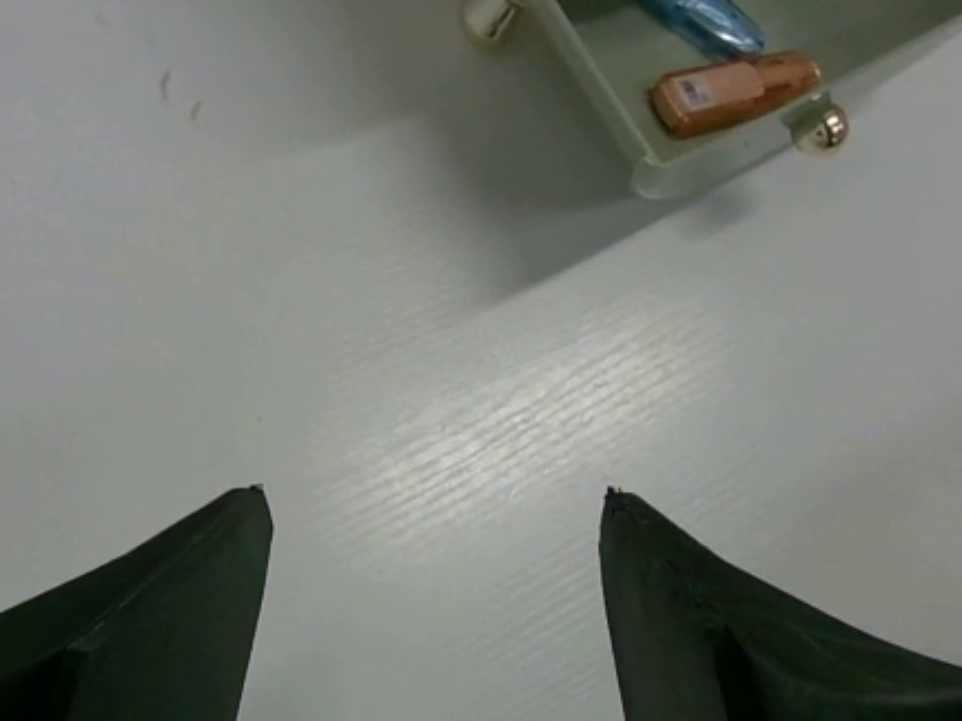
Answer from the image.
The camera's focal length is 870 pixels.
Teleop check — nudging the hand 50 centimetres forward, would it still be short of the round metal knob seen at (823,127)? nope
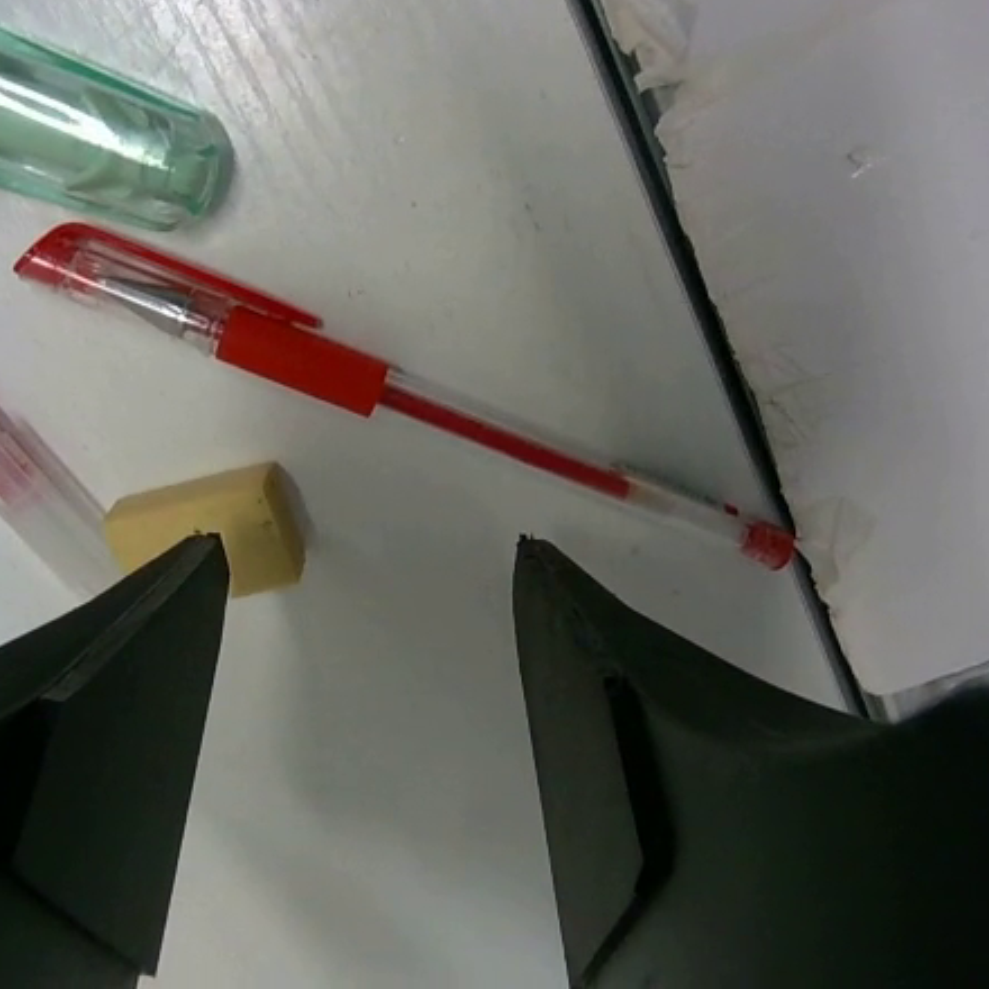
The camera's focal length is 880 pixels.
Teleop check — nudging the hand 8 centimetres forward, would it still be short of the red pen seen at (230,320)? nope
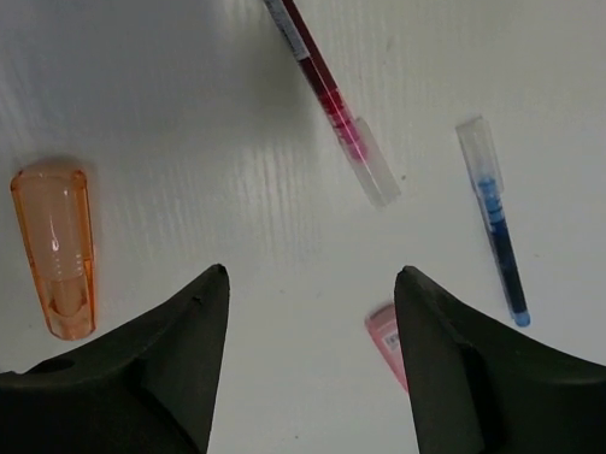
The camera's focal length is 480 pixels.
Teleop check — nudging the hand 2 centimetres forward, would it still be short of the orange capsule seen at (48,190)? yep
